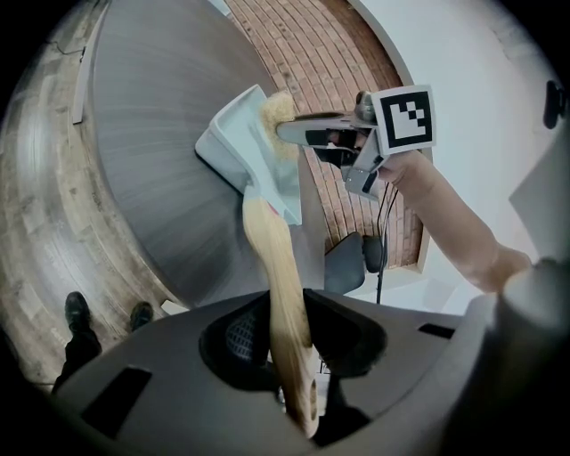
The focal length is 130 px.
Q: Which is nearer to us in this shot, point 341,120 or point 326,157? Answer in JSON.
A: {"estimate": "point 341,120"}
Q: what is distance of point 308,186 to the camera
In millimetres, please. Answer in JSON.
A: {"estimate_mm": 537}
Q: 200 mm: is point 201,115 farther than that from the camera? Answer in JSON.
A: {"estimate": false}
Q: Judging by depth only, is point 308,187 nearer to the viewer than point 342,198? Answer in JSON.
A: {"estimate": true}
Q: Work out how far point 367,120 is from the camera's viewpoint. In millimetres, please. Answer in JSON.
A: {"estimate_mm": 108}
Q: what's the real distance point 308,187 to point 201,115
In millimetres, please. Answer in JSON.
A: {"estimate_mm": 468}
